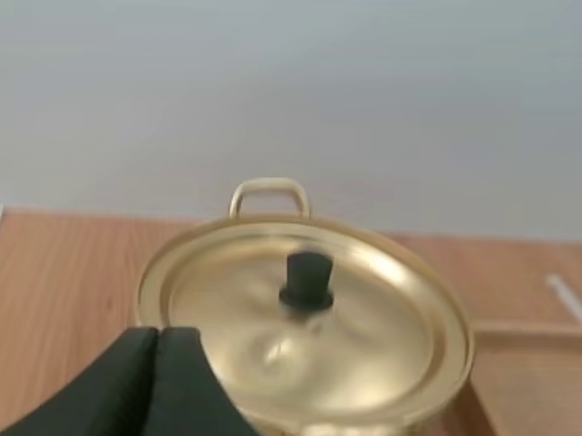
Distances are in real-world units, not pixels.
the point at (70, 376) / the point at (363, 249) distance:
7 inches
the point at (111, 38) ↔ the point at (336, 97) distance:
7 inches
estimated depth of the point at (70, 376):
14 inches
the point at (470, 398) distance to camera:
14 inches
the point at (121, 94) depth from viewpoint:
18 inches
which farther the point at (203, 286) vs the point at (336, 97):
the point at (336, 97)
